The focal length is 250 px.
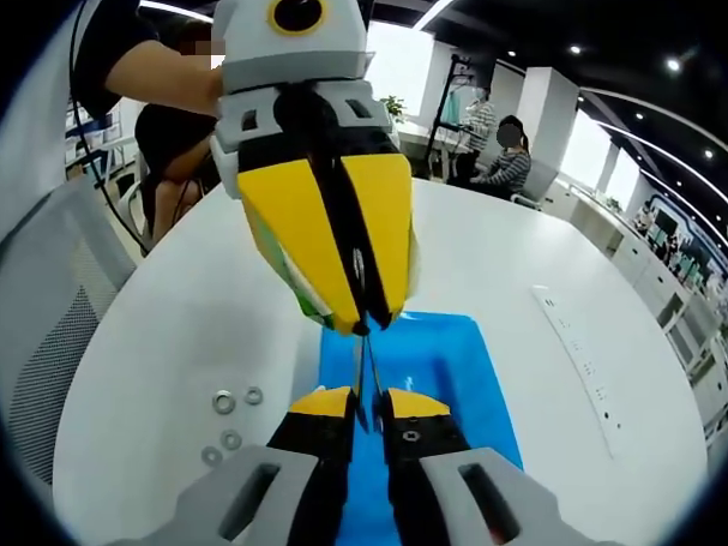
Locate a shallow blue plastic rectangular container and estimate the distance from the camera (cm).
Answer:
(453, 379), 19.4 cm

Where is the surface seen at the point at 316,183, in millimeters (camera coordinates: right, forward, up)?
(-12, 61, 23)

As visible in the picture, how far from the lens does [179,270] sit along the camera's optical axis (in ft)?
0.823

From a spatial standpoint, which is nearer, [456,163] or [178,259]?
[178,259]

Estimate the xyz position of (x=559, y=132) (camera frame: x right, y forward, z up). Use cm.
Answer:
(308.0, 265.3, 225.0)

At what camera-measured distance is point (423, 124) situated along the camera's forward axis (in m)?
3.638

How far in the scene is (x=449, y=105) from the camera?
1443 millimetres

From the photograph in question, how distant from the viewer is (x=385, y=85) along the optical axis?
323.2 centimetres

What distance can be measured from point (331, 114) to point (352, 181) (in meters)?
0.045

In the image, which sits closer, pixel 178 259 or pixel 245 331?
pixel 245 331

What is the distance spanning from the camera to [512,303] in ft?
0.990

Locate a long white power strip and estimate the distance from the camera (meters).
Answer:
[579,360], 0.228 meters

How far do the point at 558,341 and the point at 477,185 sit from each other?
188.8cm

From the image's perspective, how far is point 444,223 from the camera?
456 mm

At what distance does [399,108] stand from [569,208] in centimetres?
230.0

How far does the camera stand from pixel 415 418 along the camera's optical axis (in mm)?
79

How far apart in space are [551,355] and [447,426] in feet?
0.855

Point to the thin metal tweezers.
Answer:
(375, 373)

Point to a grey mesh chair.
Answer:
(52, 343)

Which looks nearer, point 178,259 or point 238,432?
point 238,432

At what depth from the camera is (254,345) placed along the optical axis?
20.1 centimetres
